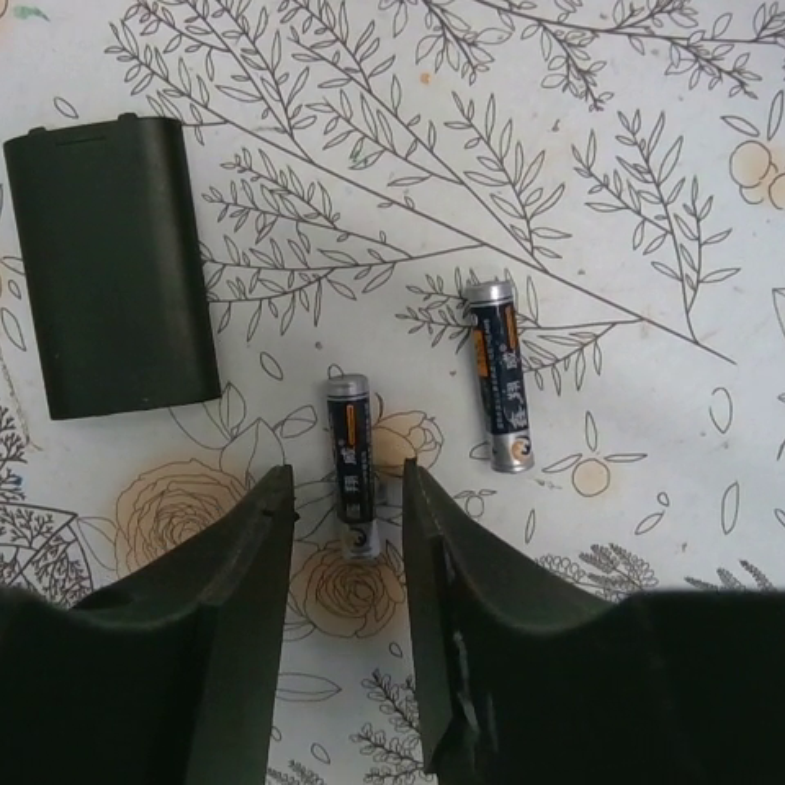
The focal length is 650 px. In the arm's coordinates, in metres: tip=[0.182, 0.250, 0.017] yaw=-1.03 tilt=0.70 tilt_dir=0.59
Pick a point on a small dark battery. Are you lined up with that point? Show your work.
Small dark battery: pixel (493, 298)
Spot straight below the gripper: (347, 482)
Gap right in the image ≈ 0.031 m
Gap up in the image ≈ 0.042 m
Image right, in the arm's axes = (cos(yaw), sin(yaw)) = (cos(-1.03), sin(-1.03)) = (0.515, -0.857)
Image up, in the arm's axes = (-sin(yaw), cos(yaw)) = (0.857, 0.515)
Move = gap right * image right + gap up * image up = 0.031 * (0.515, -0.857) + 0.042 * (0.857, 0.515) = (0.052, -0.005) m
Target = tip + move = (0.182, 0.250) + (0.052, -0.005) = (0.234, 0.245) m
Length of the move = sqrt(0.052^2 + (-0.005)^2) = 0.052 m
Lined up (within 0.02 m)? 0.052 >= 0.02, so no
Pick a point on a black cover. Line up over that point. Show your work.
Black cover: pixel (100, 192)
Spot straight below the gripper: (347, 482)
Gap right in the image ≈ -0.052 m
Gap up in the image ≈ 0.064 m
Image right, in the arm's axes = (cos(yaw), sin(yaw)) = (cos(-1.03), sin(-1.03)) = (0.515, -0.857)
Image up, in the arm's axes = (-sin(yaw), cos(yaw)) = (0.857, 0.515)
Move = gap right * image right + gap up * image up = -0.052 * (0.515, -0.857) + 0.064 * (0.857, 0.515) = (0.028, 0.078) m
Target = tip + move = (0.182, 0.250) + (0.028, 0.078) = (0.210, 0.328) m
Length of the move = sqrt(0.028^2 + 0.078^2) = 0.083 m
Already lined up (within 0.02 m)? 0.083 >= 0.02, so no
